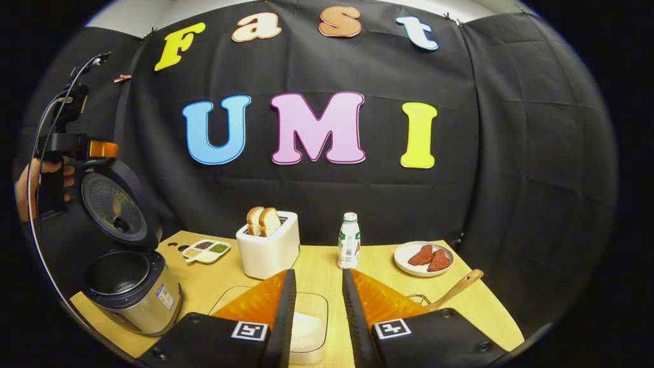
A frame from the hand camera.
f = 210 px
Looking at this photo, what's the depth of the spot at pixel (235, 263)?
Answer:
around 58.4 cm
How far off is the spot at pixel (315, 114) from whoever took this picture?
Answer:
around 76.1 cm
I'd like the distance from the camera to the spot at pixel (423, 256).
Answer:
around 59.4 cm
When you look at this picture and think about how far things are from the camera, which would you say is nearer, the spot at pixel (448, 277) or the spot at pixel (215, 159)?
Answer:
the spot at pixel (448, 277)
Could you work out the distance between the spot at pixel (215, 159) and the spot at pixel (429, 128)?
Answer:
around 93.2 cm
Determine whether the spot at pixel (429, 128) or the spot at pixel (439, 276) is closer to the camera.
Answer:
the spot at pixel (439, 276)
